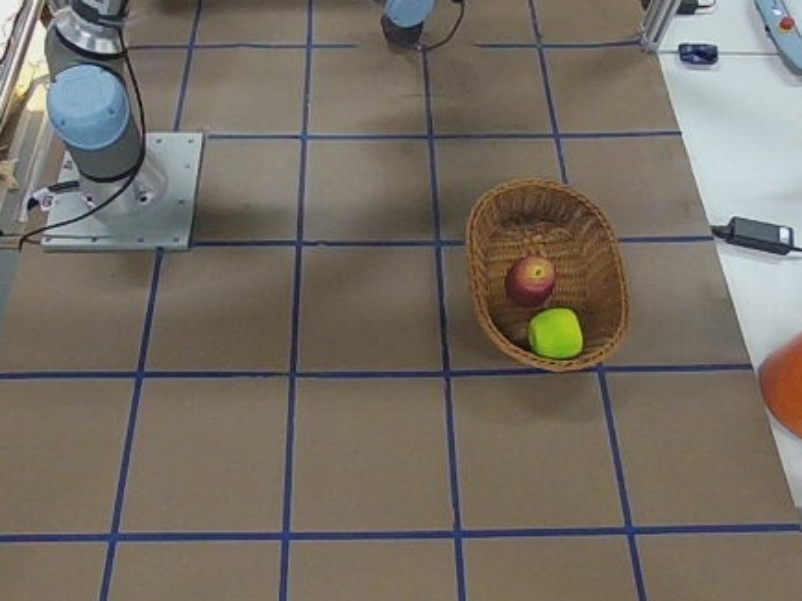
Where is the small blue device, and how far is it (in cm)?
(688, 52), 149.4 cm
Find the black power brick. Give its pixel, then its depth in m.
(740, 230), 1.261 m
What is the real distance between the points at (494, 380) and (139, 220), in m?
0.661
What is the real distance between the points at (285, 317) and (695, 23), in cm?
118.6
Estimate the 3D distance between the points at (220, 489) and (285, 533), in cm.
11.3
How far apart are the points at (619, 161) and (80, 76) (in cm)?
94.0
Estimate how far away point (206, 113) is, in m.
1.333
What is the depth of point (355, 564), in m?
0.929
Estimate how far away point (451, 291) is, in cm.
113.6
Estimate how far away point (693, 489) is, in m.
0.972
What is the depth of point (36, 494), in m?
0.977
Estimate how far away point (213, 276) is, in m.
1.152
